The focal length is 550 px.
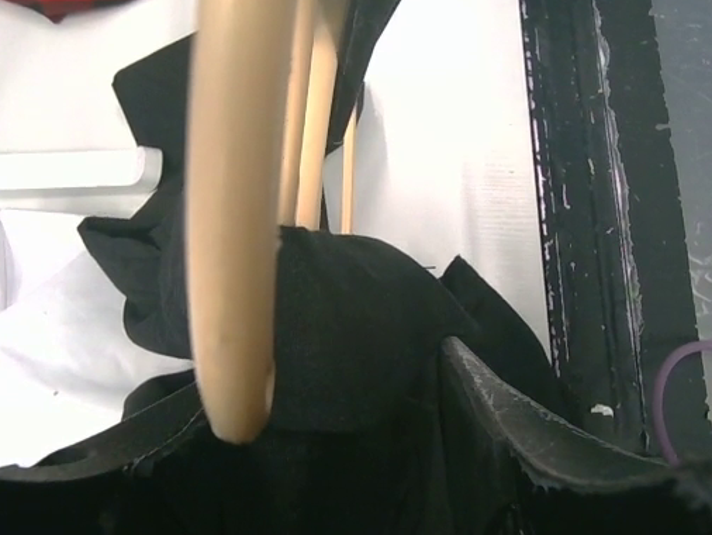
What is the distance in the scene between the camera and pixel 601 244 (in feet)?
1.349

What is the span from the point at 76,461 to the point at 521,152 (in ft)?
1.357

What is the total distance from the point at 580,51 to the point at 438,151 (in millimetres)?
152

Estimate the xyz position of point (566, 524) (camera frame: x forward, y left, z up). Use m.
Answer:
(0.049, -0.019, -0.023)

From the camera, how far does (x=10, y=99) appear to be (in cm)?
45.3

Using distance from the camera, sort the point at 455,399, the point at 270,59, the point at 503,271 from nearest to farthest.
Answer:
1. the point at 270,59
2. the point at 455,399
3. the point at 503,271

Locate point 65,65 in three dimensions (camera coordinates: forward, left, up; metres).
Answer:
(0.458, 0.239, 0.167)

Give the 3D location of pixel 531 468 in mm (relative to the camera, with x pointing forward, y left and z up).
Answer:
(65, -21, -24)

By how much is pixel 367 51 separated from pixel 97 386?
0.282 metres

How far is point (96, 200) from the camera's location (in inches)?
16.86

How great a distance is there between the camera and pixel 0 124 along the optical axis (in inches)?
17.64

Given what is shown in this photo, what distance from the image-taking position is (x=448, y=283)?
1.169 feet

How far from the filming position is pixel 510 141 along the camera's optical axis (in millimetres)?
434

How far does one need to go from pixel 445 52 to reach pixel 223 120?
43.3cm

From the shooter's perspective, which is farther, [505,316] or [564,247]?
[564,247]

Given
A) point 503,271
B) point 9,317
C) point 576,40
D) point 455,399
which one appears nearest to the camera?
point 455,399

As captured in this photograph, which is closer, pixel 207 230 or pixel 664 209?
pixel 207 230

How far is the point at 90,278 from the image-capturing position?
1.174 ft

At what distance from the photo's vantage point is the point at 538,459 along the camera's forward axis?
2.72 inches

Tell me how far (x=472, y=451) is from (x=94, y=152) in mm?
410

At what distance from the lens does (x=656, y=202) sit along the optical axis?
414 mm

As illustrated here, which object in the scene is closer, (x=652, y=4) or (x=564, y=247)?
(x=564, y=247)

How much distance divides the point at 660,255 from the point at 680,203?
1.84 inches
